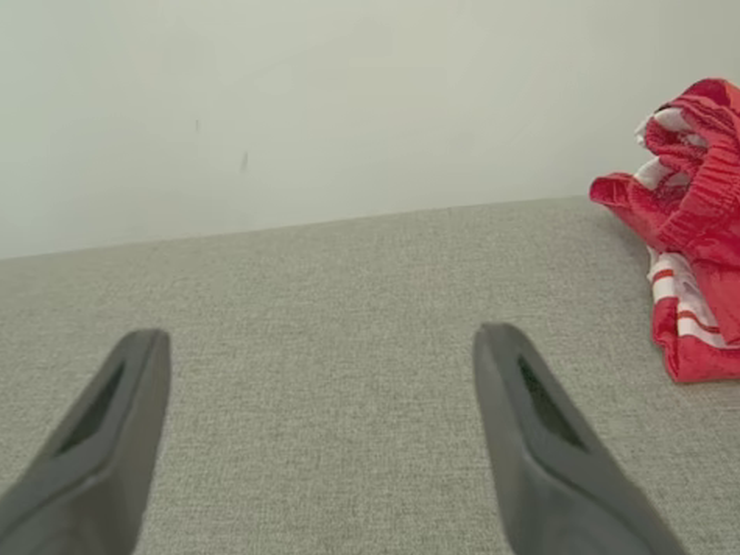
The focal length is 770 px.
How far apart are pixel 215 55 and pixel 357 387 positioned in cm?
38.6

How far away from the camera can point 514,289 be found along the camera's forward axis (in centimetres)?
37.6

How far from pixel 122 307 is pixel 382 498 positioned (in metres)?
0.210

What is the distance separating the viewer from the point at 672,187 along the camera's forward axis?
392 mm

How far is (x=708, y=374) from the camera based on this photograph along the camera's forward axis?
0.294m

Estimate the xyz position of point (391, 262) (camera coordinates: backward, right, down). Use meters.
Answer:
(-0.424, 0.012, -0.008)

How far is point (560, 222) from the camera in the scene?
0.448m

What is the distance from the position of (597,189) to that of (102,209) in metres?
0.436

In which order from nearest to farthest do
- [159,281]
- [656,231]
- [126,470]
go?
[126,470] < [656,231] < [159,281]

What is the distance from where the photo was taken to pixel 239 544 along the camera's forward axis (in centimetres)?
25.2

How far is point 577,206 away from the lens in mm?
473

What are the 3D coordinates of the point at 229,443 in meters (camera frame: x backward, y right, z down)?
(-0.296, -0.056, 0.065)

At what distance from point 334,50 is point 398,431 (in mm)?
396

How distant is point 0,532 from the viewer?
7.3cm

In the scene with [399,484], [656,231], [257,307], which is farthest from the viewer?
[257,307]

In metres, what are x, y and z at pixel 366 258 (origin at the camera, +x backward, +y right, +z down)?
(-0.432, -0.002, -0.011)

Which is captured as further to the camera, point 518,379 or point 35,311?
point 35,311

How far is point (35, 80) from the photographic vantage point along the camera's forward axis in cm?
62.5

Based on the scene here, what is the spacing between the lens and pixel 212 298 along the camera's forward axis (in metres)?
0.408

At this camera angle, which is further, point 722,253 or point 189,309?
point 189,309

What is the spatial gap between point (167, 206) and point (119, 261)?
19.8cm

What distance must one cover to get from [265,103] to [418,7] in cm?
14.1
